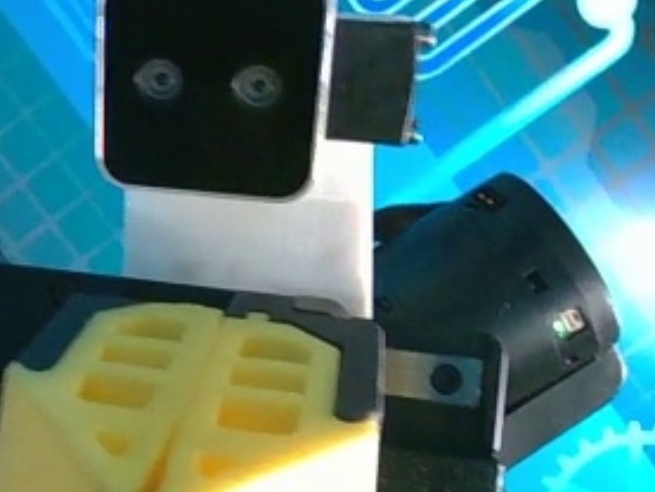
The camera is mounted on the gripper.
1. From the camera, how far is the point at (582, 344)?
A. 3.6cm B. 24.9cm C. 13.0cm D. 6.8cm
B. 24.9cm
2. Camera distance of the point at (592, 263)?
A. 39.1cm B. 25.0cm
B. 25.0cm
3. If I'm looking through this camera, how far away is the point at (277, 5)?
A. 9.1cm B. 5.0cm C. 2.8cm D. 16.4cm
D. 16.4cm
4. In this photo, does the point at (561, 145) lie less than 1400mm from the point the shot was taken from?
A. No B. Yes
B. Yes
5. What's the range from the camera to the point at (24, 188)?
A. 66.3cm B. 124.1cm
A. 66.3cm
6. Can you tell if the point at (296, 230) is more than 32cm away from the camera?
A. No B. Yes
A. No
